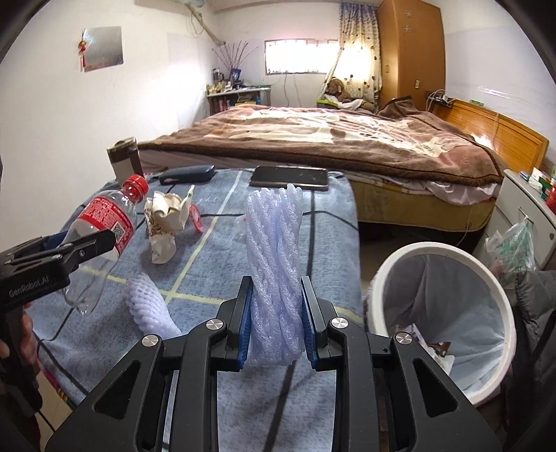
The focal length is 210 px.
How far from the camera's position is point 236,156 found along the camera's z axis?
73.7cm

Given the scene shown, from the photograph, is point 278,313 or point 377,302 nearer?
point 278,313

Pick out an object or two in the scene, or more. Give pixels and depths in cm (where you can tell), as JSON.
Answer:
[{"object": "phone", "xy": [290, 177], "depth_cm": 42.3}, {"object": "plastic bag", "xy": [514, 243]}, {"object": "red lid", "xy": [196, 217], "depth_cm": 31.0}, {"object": "white cabinet", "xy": [528, 209]}, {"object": "white bin", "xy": [441, 250], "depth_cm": 24.7}, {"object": "crumpled paper cup", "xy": [167, 223], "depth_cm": 24.4}]

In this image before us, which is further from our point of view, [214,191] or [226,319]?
[214,191]

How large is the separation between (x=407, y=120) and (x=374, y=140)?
0.981m

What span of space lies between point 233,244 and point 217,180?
211mm

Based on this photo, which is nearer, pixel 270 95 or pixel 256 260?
pixel 256 260

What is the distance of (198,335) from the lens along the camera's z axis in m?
0.070

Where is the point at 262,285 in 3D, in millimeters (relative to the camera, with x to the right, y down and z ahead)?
(-4, 26, 100)

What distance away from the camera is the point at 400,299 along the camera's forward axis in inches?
11.84

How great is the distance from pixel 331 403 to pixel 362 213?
2.326 feet

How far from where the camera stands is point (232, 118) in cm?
131.7

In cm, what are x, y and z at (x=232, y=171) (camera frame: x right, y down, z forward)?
(-8.9, -13.3, 46.0)

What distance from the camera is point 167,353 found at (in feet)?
0.206

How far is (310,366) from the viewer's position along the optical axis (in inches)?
6.07

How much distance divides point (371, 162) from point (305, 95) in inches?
88.73

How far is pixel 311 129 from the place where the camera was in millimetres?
1014

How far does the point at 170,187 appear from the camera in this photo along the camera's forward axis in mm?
444
